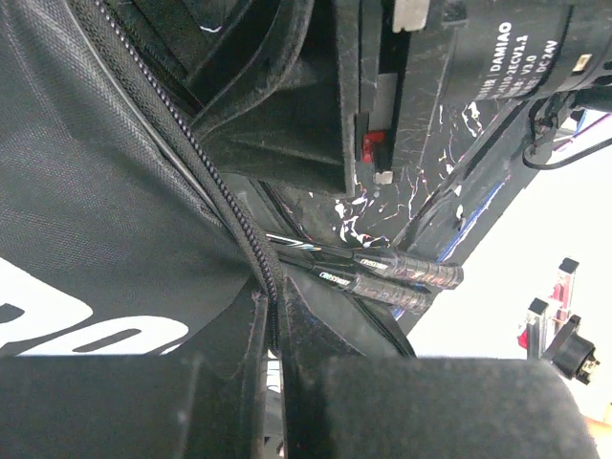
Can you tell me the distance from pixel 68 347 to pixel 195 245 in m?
0.090

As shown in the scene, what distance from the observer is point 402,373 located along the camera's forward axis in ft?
0.109

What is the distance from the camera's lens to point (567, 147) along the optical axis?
0.587 m

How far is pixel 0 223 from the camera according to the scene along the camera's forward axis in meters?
0.169

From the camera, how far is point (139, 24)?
0.565 ft

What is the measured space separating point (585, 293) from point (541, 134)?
72.2 cm

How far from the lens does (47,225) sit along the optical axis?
0.181 meters

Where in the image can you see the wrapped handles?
(408, 273)

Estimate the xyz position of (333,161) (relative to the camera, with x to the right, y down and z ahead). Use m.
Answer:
(0.009, -0.024, 0.150)

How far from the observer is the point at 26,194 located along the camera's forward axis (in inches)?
6.70

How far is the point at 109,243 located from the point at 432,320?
430 millimetres

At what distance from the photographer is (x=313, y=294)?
0.325m

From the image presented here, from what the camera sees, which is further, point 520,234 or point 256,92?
point 520,234

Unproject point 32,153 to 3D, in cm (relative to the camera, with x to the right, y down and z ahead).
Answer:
(-11.4, -3.2, 16.5)

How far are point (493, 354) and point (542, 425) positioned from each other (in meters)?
0.891

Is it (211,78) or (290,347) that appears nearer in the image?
(290,347)

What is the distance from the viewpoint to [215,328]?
93 mm

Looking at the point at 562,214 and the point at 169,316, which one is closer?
the point at 169,316
